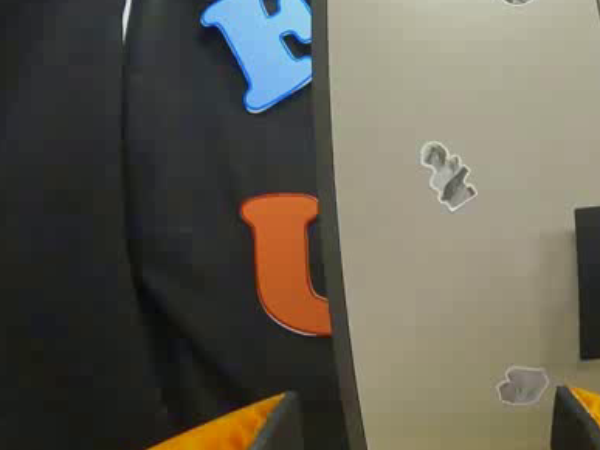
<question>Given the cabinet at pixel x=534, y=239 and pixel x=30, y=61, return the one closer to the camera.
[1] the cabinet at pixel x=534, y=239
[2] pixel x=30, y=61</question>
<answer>1</answer>
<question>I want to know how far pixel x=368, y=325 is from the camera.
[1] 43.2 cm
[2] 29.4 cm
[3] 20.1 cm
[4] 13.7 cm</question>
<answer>1</answer>
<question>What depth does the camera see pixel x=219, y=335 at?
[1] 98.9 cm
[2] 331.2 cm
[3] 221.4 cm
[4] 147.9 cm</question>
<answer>1</answer>
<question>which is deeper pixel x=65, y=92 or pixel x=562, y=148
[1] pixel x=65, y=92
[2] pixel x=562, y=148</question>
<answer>1</answer>
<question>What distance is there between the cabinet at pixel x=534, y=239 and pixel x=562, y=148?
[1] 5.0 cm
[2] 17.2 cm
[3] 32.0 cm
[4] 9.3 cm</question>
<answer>4</answer>
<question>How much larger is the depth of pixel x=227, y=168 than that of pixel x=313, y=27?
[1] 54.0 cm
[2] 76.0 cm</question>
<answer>1</answer>
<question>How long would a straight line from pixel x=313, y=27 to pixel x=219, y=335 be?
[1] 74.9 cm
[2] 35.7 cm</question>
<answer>1</answer>
